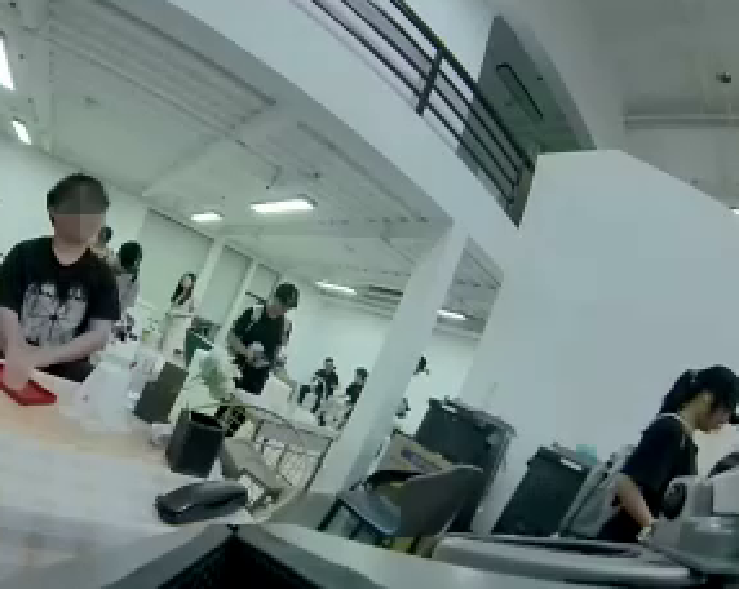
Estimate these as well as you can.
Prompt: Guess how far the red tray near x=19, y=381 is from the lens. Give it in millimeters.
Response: It's 597 mm away.

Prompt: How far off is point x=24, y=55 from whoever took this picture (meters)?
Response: It's roughly 2.49 m from the lens.

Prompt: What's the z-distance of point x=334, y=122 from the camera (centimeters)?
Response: I'd estimate 242 cm.

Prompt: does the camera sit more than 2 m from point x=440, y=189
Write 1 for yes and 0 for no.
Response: 1

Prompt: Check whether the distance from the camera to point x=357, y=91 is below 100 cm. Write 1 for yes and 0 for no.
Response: 0

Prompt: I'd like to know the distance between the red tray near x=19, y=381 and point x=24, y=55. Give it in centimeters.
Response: About 401 cm.

